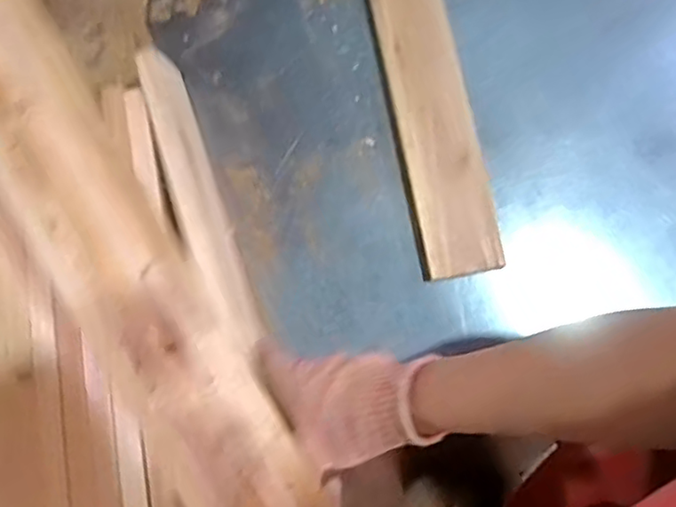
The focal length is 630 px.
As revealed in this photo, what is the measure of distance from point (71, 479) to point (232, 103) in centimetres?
34.7

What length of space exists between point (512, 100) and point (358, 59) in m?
0.16

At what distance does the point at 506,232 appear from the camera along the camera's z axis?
573mm

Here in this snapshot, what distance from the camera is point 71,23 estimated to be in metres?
0.65

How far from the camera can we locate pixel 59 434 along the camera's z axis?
51.2 centimetres

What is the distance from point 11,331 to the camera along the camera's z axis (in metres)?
0.52

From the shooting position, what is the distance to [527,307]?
565 millimetres

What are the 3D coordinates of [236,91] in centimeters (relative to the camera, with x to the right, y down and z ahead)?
(-9.7, -16.0, 61.2)

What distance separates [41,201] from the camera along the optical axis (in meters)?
0.33

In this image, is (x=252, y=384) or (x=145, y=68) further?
(x=145, y=68)

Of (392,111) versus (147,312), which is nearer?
(147,312)

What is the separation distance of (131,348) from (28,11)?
0.692 ft

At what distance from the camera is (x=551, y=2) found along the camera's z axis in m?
0.61

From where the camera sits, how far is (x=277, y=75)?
0.61 metres

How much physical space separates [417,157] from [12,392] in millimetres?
383

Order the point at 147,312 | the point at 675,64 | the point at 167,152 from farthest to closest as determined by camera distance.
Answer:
the point at 675,64
the point at 167,152
the point at 147,312

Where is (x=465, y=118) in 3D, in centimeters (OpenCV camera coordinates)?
(12.1, -12.8, 58.0)

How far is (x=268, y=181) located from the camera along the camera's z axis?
59.6cm

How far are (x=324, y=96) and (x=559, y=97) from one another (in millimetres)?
229

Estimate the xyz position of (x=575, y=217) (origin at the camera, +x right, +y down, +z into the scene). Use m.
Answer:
(0.222, -0.035, 0.572)

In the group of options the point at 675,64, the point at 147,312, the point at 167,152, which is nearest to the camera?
the point at 147,312

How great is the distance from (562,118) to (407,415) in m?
0.34

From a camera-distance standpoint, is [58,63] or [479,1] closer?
[58,63]
